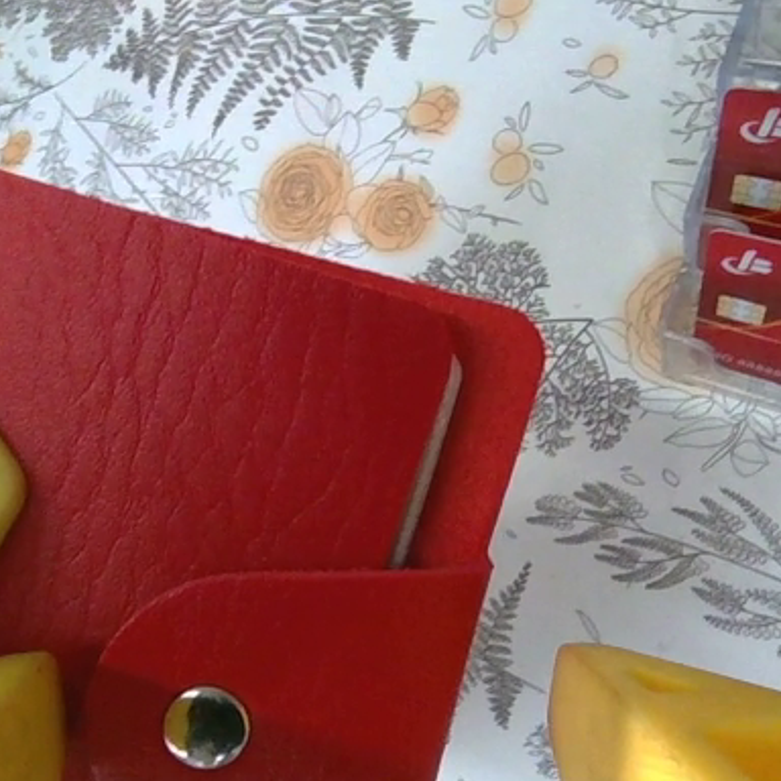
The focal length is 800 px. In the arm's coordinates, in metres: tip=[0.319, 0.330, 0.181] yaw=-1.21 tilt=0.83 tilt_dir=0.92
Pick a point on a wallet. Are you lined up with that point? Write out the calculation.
Wallet: pixel (267, 438)
Spot straight below the gripper: (309, 688)
Error right in the picture ~ 0.000 m
Error up in the picture ~ 0.029 m
Picture right, in the arm's axes = (cos(yaw), sin(yaw)) = (cos(-1.21), sin(-1.21)) = (0.353, -0.936)
Picture up, in the arm's axes = (-sin(yaw), cos(yaw)) = (0.936, 0.353)
Move = error right * picture right + error up * picture up = 0.000 * (0.353, -0.936) + 0.029 * (0.936, 0.353) = (0.027, 0.010) m
New position = tip + move = (0.319, 0.330) + (0.027, 0.010) = (0.346, 0.340) m
Distance to move = sqrt(0.027**2 + 0.010**2) = 0.029 m
Lined up (within 0.02 m)? 0.029 >= 0.02, so no
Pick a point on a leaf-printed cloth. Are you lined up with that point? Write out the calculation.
Leaf-printed cloth: pixel (452, 92)
Spot straight below the gripper: (309, 688)
Error right in the picture ~ -0.027 m (measured parallel to the ground, though from here the point appears right of the landing spot)
Error up in the picture ~ 0.180 m
Picture right, in the arm's axes = (cos(yaw), sin(yaw)) = (cos(-1.21), sin(-1.21)) = (0.353, -0.936)
Picture up, in the arm's axes = (-sin(yaw), cos(yaw)) = (0.936, 0.353)
Move = error right * picture right + error up * picture up = -0.027 * (0.353, -0.936) + 0.180 * (0.936, 0.353) = (0.159, 0.089) m
New position = tip + move = (0.319, 0.330) + (0.159, 0.089) = (0.478, 0.419) m
Distance to move = sqrt(0.159**2 + 0.089**2) = 0.182 m
Lined up (within 0.02 m)? 0.182 >= 0.02, so no
